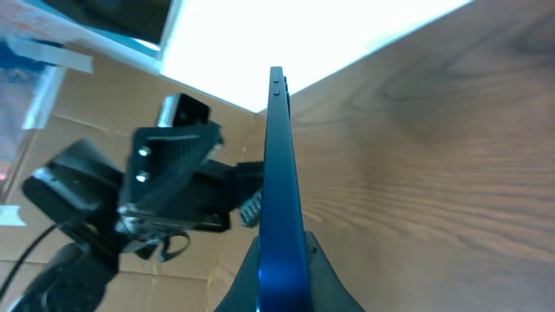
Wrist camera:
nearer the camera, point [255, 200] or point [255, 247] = point [255, 247]
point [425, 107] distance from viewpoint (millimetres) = 420
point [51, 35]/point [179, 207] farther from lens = point [51, 35]
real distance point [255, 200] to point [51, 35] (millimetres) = 857
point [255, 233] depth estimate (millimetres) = 758
